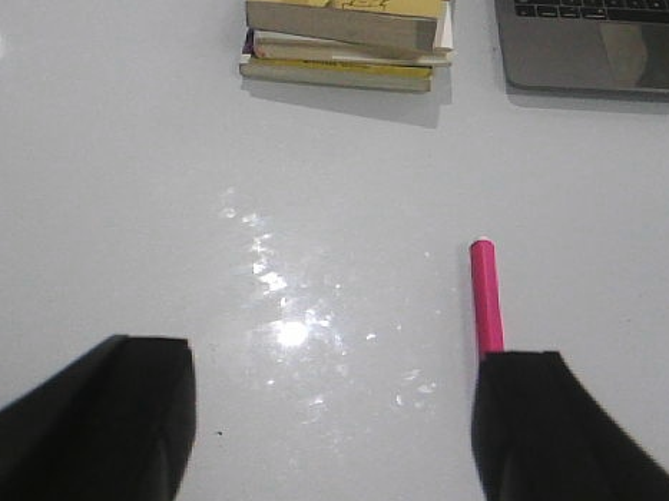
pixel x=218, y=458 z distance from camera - 38.1 centimetres
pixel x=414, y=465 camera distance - 38.1 centimetres
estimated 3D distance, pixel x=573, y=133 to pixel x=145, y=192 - 32.2 centimetres
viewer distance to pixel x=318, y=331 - 42.9 centimetres
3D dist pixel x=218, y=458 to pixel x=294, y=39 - 32.0 centimetres
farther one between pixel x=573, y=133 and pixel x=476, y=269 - pixel x=573, y=133
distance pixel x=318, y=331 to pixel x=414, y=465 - 9.7 centimetres
